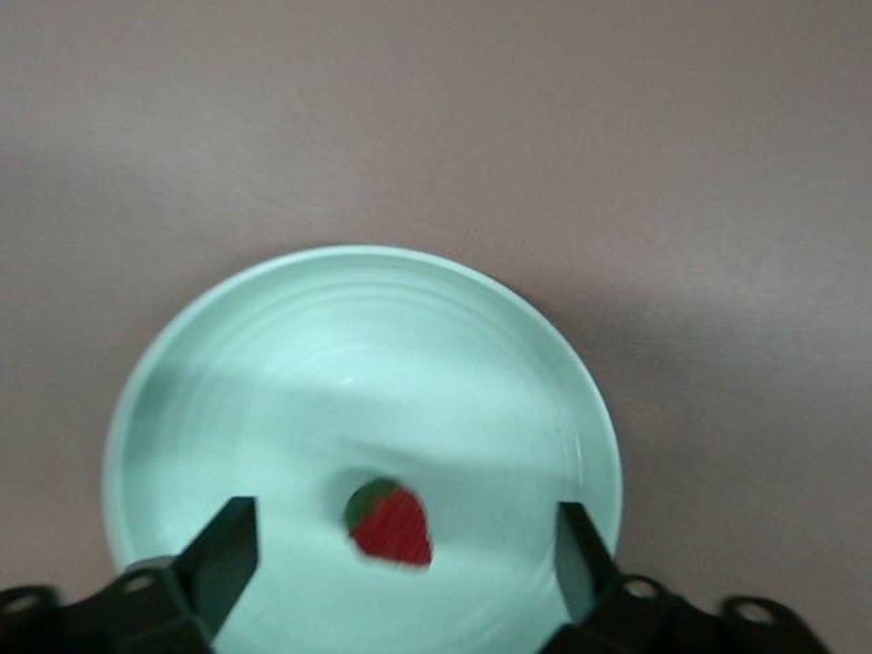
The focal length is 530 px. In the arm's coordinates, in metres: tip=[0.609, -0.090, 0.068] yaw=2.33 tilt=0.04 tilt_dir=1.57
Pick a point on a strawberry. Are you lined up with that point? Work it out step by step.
Strawberry: at (386, 521)
Where the gripper would land: (412, 463)
Offset right in the image ≈ -0.009 m
Offset up in the image ≈ -0.014 m
Image right, in the arm's axes = (cos(yaw), sin(yaw)) = (cos(2.33), sin(2.33)) = (-0.688, 0.725)
Image up, in the arm's axes = (-sin(yaw), cos(yaw)) = (-0.725, -0.688)
Move = offset right · image right + offset up · image up = -0.009 · (-0.688, 0.725) + (-0.014) · (-0.725, -0.688) = (0.016, 0.003) m
New position = tip + move = (0.609, -0.090) + (0.016, 0.003) = (0.625, -0.087) m
Distance to move = √(0.016² + 0.003²) = 0.016 m
Lined up (within 0.02 m)? 0.016 < 0.02, so yes
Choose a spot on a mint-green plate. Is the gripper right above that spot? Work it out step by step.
Mint-green plate: at (334, 368)
Where the gripper would land: (412, 463)
Offset right in the image ≈ -0.031 m
Offset up in the image ≈ 0.042 m
Image right, in the arm's axes = (cos(yaw), sin(yaw)) = (cos(2.33), sin(2.33)) = (-0.688, 0.725)
Image up, in the arm's axes = (-sin(yaw), cos(yaw)) = (-0.725, -0.688)
Move = offset right · image right + offset up · image up = -0.031 · (-0.688, 0.725) + 0.042 · (-0.725, -0.688) = (-0.009, -0.051) m
New position = tip + move = (0.609, -0.090) + (-0.009, -0.051) = (0.600, -0.141) m
Distance to move = √((-0.009)² + (-0.051)²) = 0.052 m
Lined up (within 0.02 m)? 0.052 ≥ 0.02, so no
